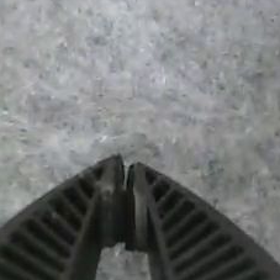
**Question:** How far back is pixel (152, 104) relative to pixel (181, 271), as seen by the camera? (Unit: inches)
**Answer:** 2.1 inches

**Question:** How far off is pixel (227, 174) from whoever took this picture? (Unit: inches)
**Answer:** 6.1 inches

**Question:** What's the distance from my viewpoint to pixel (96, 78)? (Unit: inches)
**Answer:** 5.8 inches

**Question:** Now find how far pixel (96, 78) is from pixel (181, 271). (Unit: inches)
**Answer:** 2.6 inches

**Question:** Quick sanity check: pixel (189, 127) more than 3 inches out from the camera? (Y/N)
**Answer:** Y

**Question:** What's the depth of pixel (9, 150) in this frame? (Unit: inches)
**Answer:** 5.5 inches

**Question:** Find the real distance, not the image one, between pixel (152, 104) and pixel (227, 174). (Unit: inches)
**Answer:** 1.1 inches

